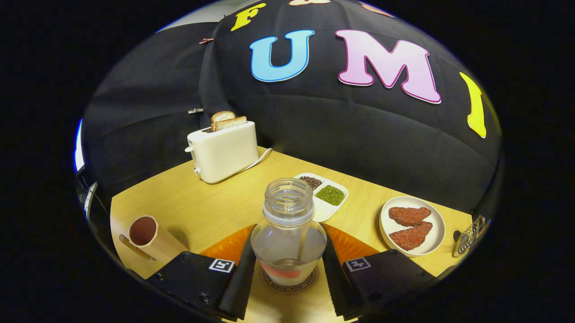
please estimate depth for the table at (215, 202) About 31.9 centimeters from the camera.
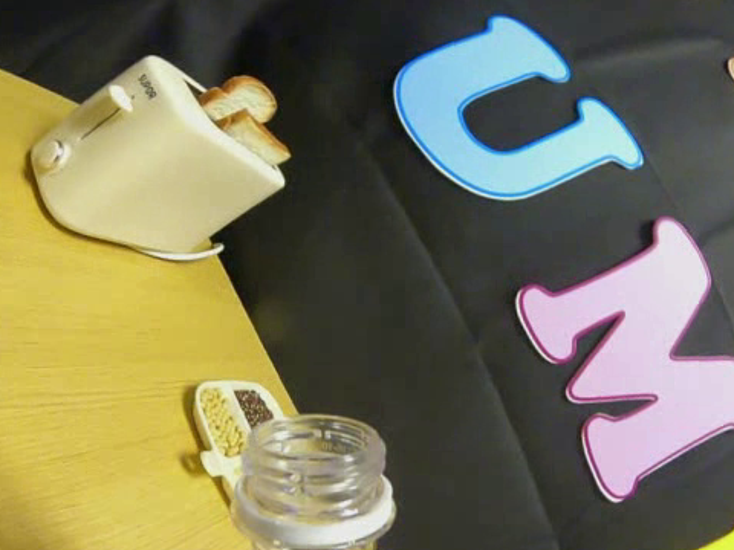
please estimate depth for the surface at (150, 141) About 35.0 centimeters from the camera.
